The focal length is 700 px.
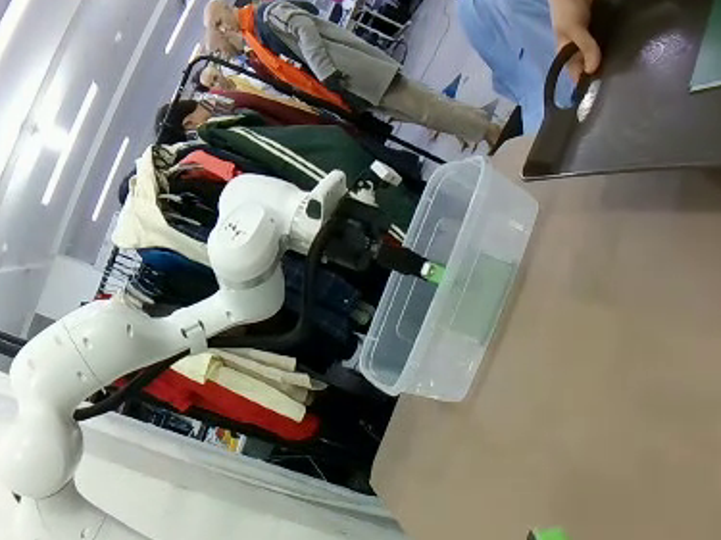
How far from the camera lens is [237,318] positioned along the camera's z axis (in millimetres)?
837

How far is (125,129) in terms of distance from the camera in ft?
15.26

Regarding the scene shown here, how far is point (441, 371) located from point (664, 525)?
385 millimetres

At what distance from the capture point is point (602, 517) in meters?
0.52

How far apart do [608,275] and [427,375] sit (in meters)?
0.25

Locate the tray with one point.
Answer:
[635,93]

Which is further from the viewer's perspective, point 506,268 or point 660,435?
point 506,268

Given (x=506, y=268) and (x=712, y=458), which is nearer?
(x=712, y=458)

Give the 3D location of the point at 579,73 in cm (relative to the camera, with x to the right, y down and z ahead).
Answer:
(24.0, -21.9, 73.0)

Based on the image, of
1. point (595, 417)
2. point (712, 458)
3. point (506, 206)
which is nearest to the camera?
point (712, 458)

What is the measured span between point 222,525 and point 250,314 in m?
0.38

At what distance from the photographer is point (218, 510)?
3.305 ft

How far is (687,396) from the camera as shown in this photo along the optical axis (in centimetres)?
48.8

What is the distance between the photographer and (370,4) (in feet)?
16.02

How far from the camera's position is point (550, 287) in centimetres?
76.8

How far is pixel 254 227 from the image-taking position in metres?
0.81

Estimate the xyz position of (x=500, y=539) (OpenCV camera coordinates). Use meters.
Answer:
(0.144, 0.265, 0.656)

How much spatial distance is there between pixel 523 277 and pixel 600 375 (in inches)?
9.07
